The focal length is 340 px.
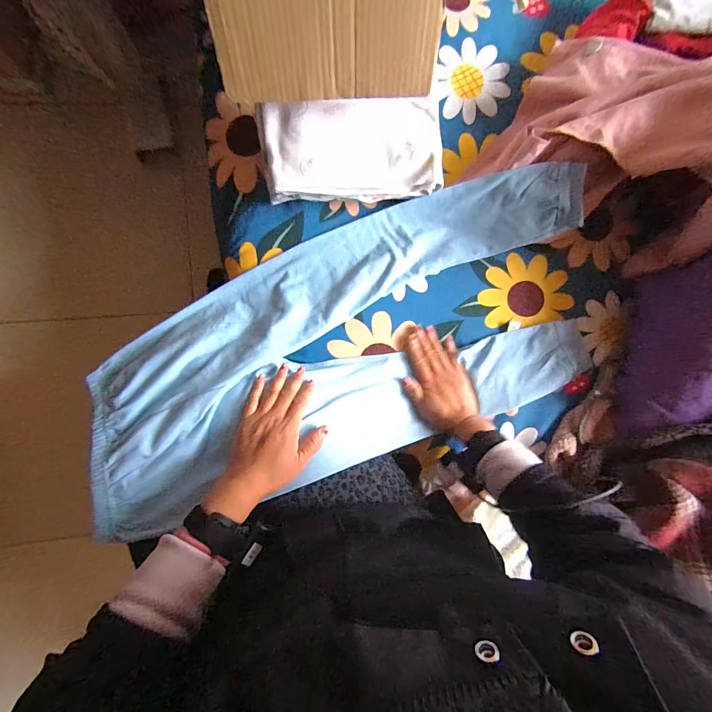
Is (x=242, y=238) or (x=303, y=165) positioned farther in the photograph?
(x=242, y=238)

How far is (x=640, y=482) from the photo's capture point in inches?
18.47

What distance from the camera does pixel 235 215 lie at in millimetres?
549

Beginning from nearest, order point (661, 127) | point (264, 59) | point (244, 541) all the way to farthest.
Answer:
1. point (244, 541)
2. point (661, 127)
3. point (264, 59)

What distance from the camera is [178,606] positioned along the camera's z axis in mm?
314

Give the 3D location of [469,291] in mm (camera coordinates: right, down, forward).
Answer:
(185, -106, 553)

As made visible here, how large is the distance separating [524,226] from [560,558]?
17.61 inches

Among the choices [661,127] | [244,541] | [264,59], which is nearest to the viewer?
[244,541]

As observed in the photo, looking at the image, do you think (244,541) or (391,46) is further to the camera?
(391,46)

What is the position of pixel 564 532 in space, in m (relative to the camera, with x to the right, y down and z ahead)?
(0.235, 0.199, 0.382)

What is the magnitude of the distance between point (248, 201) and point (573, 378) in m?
0.588

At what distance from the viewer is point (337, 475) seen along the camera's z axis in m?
0.438

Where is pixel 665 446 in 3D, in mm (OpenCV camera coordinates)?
(422, 124, 464)

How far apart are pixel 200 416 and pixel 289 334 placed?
16.2 cm

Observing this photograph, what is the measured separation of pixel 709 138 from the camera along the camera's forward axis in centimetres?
39.9

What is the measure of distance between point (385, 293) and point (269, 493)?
329 mm

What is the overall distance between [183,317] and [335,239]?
0.263 metres

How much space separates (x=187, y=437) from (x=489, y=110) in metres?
0.670

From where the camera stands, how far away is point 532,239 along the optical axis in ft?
1.715

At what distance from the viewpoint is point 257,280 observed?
53.1 centimetres

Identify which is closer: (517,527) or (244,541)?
(244,541)

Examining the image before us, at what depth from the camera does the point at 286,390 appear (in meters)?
0.459

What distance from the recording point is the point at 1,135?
92.4 cm
